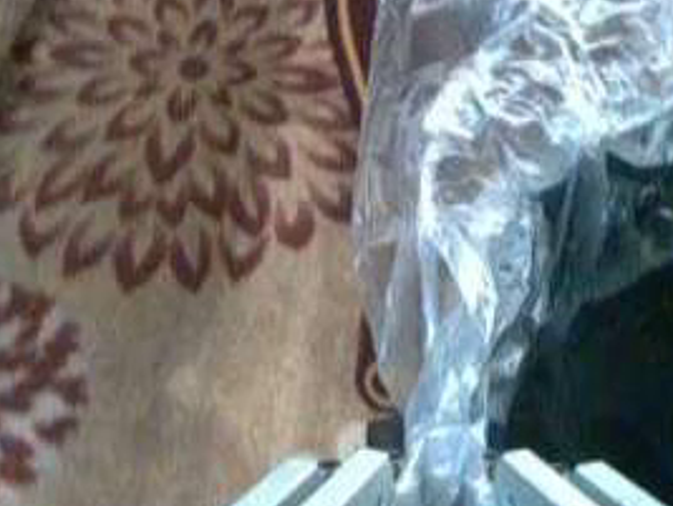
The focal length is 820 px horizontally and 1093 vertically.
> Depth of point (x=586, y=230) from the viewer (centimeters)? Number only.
21.3
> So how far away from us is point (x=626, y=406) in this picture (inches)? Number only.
9.6
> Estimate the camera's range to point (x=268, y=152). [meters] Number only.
0.976
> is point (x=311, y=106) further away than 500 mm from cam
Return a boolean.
true
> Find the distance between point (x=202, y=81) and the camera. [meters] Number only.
1.046
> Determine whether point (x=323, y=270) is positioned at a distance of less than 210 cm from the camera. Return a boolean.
true
